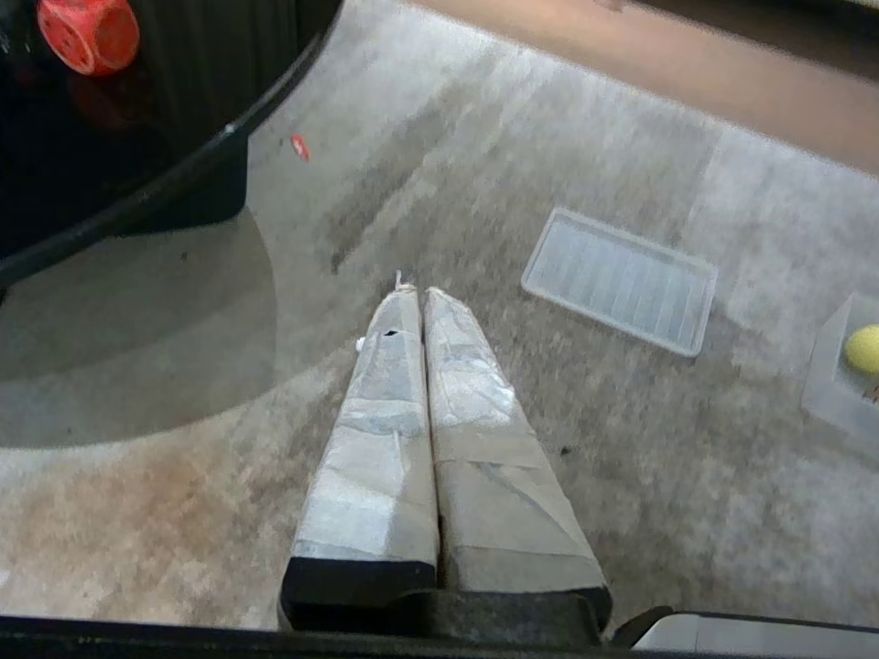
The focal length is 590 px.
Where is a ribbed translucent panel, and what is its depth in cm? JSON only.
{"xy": [618, 280], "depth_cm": 89.6}
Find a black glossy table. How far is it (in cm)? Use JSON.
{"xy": [78, 220], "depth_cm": 36.2}
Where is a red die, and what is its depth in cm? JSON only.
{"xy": [87, 31], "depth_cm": 40.6}
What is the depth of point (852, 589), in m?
0.678
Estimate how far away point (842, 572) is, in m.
0.689
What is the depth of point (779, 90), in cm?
117.8
